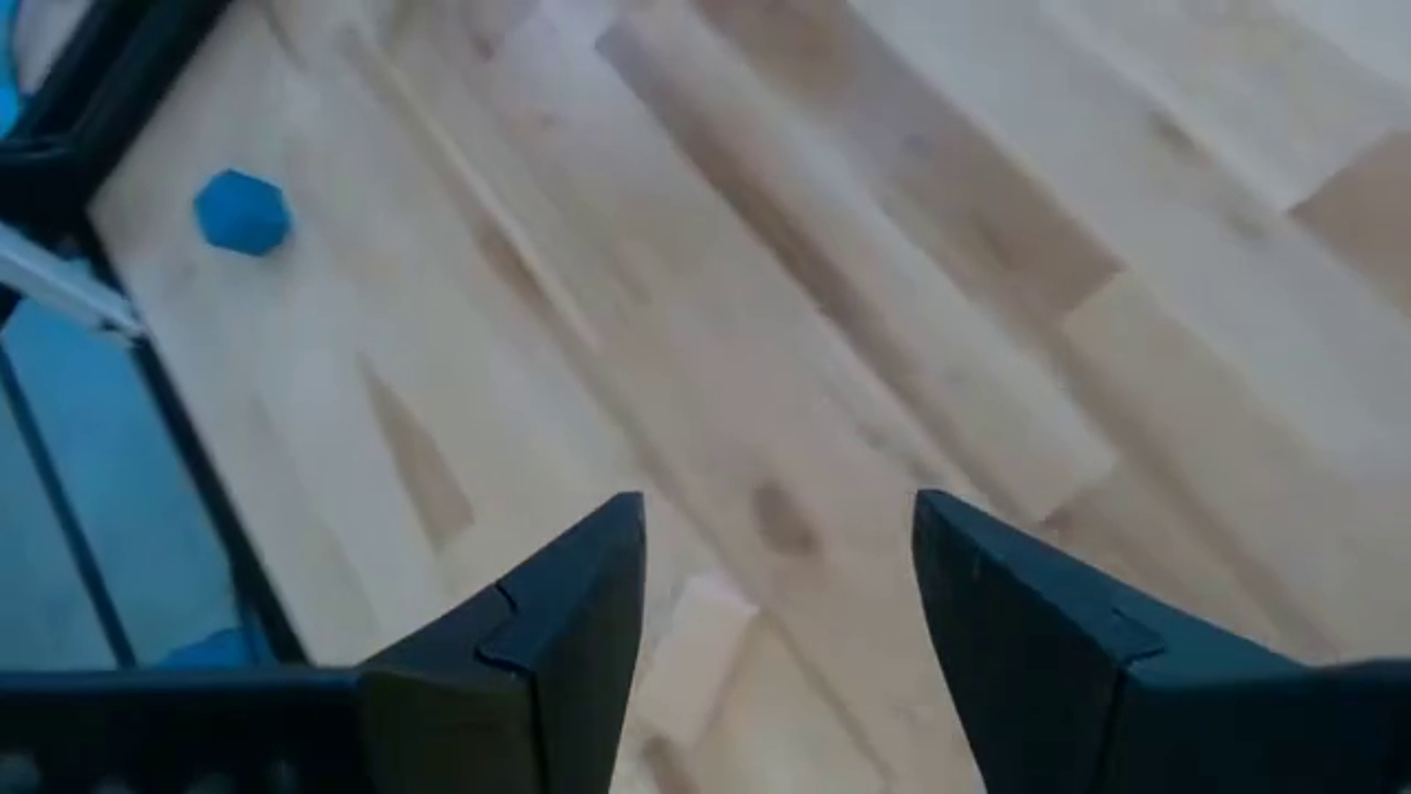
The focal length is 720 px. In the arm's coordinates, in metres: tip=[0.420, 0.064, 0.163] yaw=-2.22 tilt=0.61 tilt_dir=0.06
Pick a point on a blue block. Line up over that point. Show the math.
Blue block: at (243, 215)
Going straight down, the gripper lands at: (940, 487)
Error right in the picture ≈ -0.343 m
Error up in the picture ≈ 0.139 m
Picture right, in the arm's axes = (cos(yaw), sin(yaw)) = (cos(-2.22), sin(-2.22)) = (-0.605, -0.797)
Picture up, in the arm's axes = (-sin(yaw), cos(yaw)) = (0.797, -0.605)
Move = error right × picture right + error up × picture up = -0.343 × (-0.605, -0.797) + 0.139 × (0.797, -0.605) = (0.318, 0.189) m
Target = tip + move = (0.420, 0.064) + (0.318, 0.189) = (0.738, 0.253) m
Length of the move = √(0.318² + 0.189²) = 0.370 m
Lined up to begin with (within 0.02 m)? 0.370 ≥ 0.02, so no
